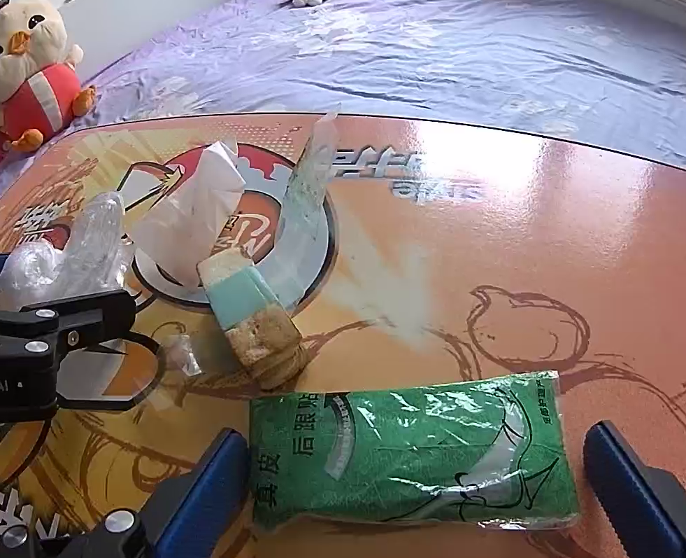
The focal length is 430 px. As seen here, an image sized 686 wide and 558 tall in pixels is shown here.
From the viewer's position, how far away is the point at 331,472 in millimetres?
99

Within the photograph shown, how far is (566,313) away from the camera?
0.13 metres

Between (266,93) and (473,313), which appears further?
(266,93)

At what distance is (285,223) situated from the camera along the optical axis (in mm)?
184

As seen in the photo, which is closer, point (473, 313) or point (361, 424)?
point (361, 424)

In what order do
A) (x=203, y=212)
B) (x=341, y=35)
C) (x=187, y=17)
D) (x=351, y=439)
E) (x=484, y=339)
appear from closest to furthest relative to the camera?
(x=351, y=439), (x=484, y=339), (x=203, y=212), (x=341, y=35), (x=187, y=17)

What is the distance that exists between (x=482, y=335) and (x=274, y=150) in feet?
0.51

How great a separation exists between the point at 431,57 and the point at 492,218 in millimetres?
855

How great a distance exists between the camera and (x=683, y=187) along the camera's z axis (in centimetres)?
16.8

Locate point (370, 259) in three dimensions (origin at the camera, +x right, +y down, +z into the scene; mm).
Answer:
(10, -7, 162)

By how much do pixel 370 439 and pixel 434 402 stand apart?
0.02 metres

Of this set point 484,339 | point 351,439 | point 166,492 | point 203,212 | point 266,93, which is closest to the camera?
point 166,492

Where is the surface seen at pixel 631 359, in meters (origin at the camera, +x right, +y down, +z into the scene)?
(0.093, 0.025, 0.116)

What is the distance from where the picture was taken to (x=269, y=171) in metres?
0.21

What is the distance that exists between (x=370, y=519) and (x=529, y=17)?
4.387ft

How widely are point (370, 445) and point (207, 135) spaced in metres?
0.23

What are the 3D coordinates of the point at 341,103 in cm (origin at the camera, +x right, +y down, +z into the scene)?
(-1.2, -32.6, 75.6)

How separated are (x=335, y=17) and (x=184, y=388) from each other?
129.7 centimetres

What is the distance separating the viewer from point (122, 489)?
115mm

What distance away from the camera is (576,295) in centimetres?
13.6

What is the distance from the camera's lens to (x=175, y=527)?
7.2 centimetres

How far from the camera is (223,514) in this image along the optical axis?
93 millimetres

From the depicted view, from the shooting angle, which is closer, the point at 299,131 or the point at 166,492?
the point at 166,492
